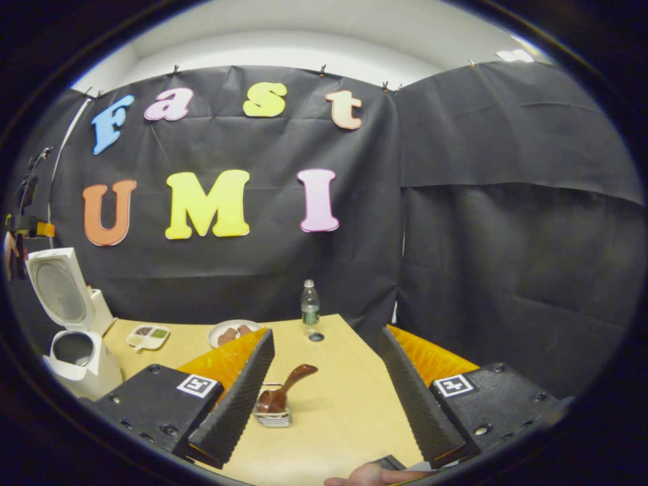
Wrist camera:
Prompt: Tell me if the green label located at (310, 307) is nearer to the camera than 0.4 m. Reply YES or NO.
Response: NO

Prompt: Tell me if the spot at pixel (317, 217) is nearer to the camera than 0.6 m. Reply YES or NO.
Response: NO

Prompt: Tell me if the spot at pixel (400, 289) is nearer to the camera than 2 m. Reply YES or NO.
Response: YES

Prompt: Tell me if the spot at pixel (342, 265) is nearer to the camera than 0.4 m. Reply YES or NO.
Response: NO

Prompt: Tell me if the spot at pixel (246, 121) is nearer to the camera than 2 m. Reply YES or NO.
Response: YES

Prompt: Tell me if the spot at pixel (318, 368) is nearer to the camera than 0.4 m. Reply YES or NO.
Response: NO

